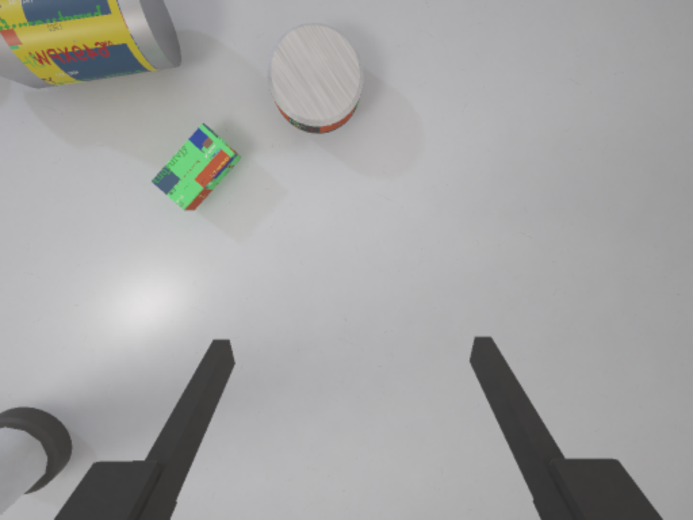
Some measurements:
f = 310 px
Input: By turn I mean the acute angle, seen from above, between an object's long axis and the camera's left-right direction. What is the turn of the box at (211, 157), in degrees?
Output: 46
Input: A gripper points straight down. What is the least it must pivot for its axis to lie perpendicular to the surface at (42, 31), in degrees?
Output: 24
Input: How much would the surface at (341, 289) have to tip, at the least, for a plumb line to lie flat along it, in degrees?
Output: 90
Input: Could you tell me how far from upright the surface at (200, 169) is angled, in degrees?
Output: 90
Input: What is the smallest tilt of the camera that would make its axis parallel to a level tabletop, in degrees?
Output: 81
